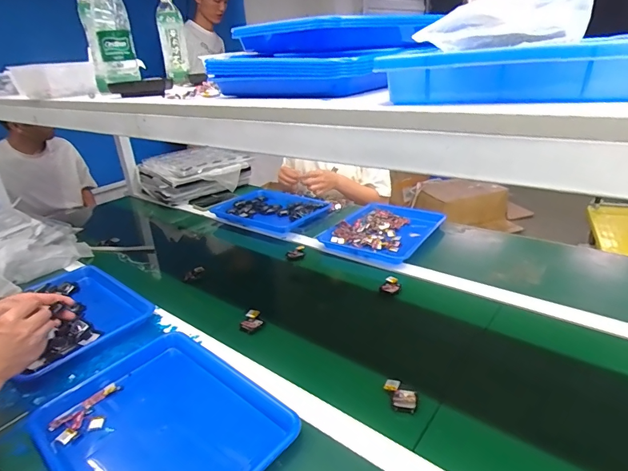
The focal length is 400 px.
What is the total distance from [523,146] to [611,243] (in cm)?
205.0

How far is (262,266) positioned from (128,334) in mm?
1458

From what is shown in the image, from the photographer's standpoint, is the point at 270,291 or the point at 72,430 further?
the point at 270,291

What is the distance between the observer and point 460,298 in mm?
806

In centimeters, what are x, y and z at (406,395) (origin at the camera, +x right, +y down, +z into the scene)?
(13.1, 22.8, 57.8)

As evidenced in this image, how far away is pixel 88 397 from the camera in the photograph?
0.605m

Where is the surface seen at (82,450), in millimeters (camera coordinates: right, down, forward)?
(-310, 288, 532)

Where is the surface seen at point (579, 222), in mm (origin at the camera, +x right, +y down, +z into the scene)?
(1509, -77, 2311)

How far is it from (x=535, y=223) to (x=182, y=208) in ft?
6.842

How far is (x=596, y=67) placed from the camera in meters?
0.302

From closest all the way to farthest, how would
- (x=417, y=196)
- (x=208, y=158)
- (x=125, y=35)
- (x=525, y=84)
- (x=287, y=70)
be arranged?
(x=525, y=84)
(x=287, y=70)
(x=125, y=35)
(x=208, y=158)
(x=417, y=196)

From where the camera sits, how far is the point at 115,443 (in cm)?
53.8

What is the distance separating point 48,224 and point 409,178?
2.208 metres

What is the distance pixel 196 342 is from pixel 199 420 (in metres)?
0.173

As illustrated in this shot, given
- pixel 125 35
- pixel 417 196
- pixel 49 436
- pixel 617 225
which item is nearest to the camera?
pixel 49 436

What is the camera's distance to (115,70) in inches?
30.18

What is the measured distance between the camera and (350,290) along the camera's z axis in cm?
130.9

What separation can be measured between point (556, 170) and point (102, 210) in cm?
155.4

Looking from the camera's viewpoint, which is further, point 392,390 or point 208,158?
point 208,158

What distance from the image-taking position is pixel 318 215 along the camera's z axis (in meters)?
1.149

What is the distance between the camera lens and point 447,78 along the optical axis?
0.352m

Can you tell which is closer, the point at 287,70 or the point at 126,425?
the point at 287,70

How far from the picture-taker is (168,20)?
912mm
